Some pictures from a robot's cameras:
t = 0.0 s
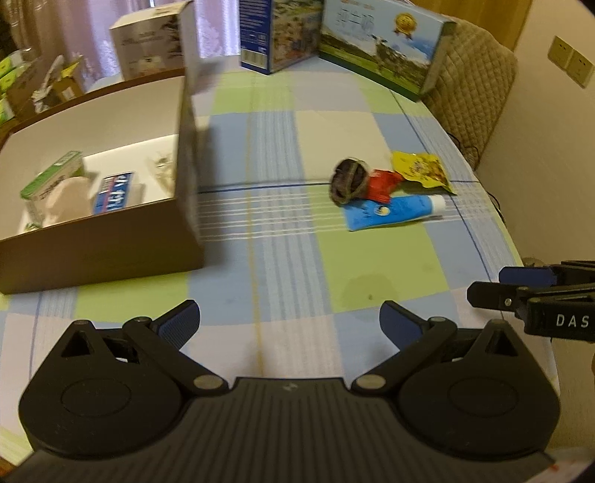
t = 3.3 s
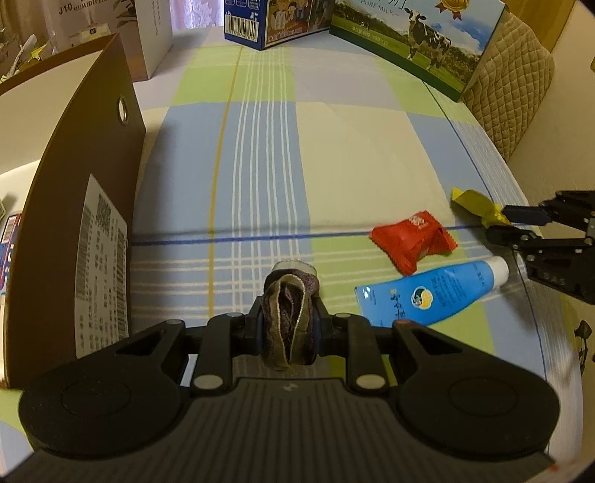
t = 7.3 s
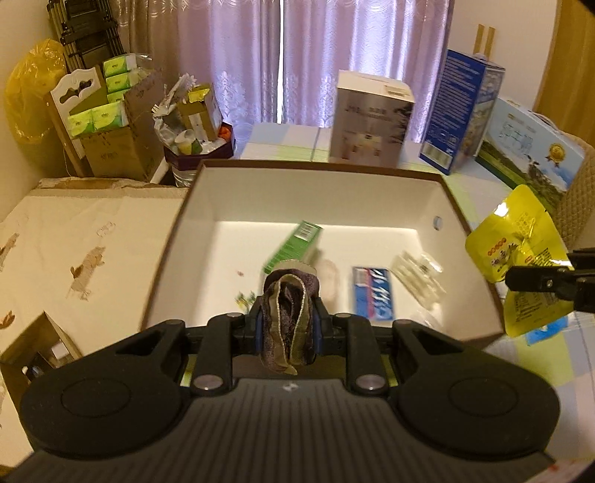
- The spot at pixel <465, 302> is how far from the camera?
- 27.4 cm
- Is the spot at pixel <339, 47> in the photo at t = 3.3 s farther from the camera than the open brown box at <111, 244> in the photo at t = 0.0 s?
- yes
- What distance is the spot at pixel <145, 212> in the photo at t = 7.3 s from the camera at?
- 82.2 cm
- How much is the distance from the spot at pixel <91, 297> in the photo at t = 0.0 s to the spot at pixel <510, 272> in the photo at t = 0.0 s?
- 42.5 cm
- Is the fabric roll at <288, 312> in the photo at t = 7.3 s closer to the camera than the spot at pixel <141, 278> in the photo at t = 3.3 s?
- yes
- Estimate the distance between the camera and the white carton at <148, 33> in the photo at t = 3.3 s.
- 24.9 cm
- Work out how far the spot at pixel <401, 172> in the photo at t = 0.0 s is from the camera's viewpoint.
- 36.3 cm
